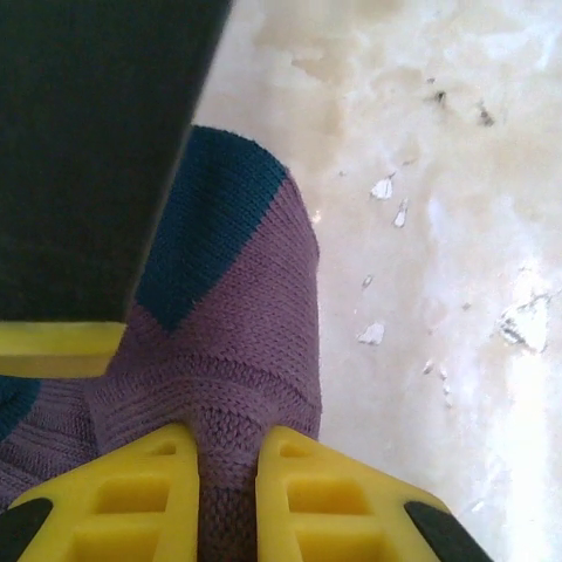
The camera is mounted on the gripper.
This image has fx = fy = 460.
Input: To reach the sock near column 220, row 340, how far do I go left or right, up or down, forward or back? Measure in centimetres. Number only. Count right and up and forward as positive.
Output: (-0.2, 1.9, 1.2)
